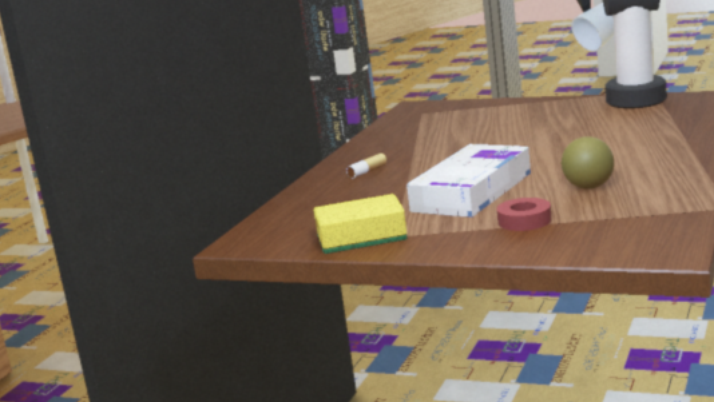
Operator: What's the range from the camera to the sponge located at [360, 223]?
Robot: about 1.29 m
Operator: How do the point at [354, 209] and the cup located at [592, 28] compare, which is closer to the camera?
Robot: the point at [354, 209]
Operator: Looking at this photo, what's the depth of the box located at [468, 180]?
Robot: about 1.37 m
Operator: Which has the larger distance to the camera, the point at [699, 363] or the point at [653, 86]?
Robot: the point at [699, 363]
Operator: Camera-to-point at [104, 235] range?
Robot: about 1.48 m
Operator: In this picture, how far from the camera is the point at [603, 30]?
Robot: about 2.02 m
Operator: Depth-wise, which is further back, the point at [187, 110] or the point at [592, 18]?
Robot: the point at [592, 18]
